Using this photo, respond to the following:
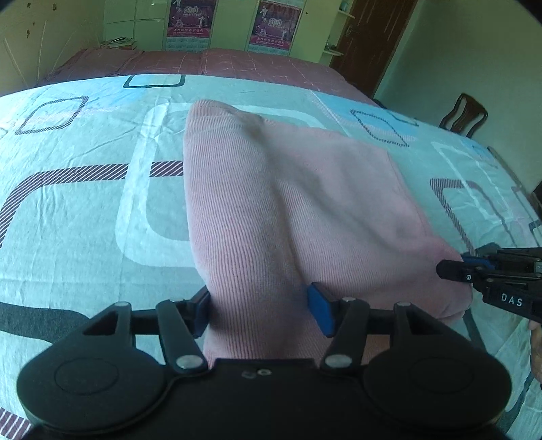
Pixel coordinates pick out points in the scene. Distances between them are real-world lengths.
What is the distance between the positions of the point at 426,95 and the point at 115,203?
3117mm

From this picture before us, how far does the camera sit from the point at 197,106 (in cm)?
25.2

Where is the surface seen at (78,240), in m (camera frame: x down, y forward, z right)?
(0.008, 0.157, -0.145)

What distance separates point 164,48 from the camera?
64.29 inches

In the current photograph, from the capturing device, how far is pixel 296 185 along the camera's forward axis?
0.641ft

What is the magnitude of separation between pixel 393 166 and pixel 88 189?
34.8cm

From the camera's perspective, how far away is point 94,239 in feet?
0.532

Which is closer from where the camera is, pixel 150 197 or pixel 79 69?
pixel 150 197

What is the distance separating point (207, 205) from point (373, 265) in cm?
12.3

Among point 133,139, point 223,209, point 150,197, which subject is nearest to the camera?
point 223,209

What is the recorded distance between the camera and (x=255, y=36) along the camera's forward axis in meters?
1.743

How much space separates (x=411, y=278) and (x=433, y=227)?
14.5 centimetres

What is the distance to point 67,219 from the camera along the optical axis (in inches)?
6.48

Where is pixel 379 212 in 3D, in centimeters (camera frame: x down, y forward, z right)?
(-1.7, 22.2, 10.8)

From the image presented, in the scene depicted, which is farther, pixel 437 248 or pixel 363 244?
pixel 437 248

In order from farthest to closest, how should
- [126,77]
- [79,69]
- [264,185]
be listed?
[79,69] → [126,77] → [264,185]

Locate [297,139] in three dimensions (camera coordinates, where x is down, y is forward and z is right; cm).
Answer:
(-10.5, 27.5, 3.7)

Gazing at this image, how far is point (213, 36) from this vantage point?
1.663 meters

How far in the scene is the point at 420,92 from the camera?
2180 millimetres

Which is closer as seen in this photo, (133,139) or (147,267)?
(147,267)

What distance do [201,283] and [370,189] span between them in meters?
0.185

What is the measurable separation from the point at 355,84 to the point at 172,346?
3.434 metres

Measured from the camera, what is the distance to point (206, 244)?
142 millimetres
